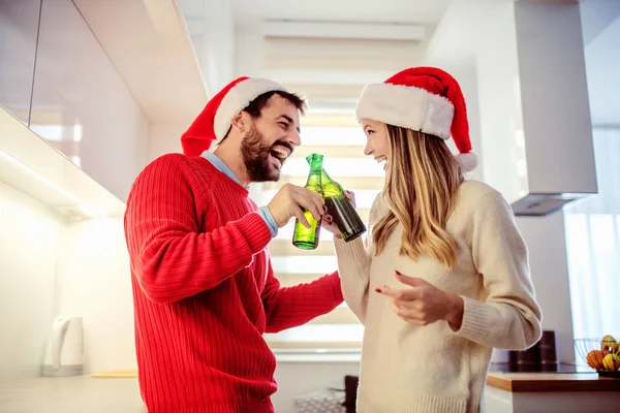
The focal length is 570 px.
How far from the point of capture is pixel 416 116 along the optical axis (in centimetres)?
125

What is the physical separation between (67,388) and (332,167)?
176 centimetres

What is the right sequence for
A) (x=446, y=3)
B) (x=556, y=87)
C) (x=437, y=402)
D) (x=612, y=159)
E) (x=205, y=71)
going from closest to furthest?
1. (x=437, y=402)
2. (x=205, y=71)
3. (x=556, y=87)
4. (x=446, y=3)
5. (x=612, y=159)

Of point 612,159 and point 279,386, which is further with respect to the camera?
point 612,159

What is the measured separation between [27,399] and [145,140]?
1.09 meters

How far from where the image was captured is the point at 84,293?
2164 millimetres

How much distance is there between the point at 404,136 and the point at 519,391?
107cm

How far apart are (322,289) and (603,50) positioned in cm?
235

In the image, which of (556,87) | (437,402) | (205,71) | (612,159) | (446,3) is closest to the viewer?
(437,402)

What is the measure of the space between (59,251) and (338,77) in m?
1.70

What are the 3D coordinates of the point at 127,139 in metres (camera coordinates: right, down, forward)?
(-0.63, -0.23, 1.97)

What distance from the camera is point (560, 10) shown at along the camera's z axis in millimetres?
2428

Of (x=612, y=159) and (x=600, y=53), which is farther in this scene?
(x=612, y=159)

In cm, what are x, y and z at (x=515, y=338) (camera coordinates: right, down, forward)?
(36, 23, 100)

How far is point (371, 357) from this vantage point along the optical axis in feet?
3.82

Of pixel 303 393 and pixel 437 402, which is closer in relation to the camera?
pixel 437 402

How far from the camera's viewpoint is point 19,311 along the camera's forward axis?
1.76 meters

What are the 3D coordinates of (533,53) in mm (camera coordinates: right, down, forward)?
(931, -638, 2389)

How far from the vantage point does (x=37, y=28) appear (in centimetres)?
118

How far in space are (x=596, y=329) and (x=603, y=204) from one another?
827mm

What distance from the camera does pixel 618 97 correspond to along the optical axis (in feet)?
11.7

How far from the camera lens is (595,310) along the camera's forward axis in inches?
145

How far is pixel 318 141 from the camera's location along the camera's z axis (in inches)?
120
